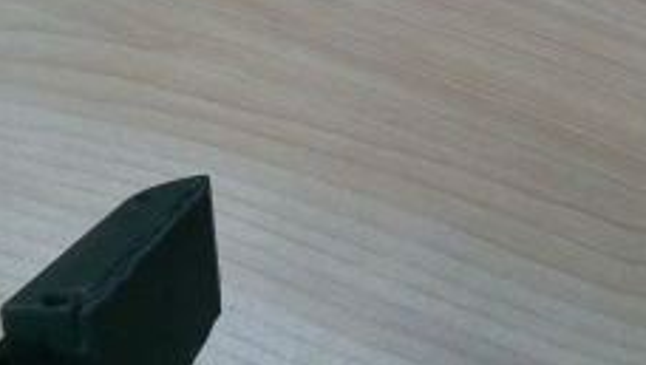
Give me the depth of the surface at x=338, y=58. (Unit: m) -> Approximately 0.195 metres.
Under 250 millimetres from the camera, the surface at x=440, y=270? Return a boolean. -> True
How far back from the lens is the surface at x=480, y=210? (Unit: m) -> I'd say 0.160 metres.
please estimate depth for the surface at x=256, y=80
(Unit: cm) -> Around 19.1 centimetres.
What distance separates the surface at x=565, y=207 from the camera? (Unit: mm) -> Close to 158 millimetres.
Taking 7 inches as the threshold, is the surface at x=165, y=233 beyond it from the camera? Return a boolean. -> False
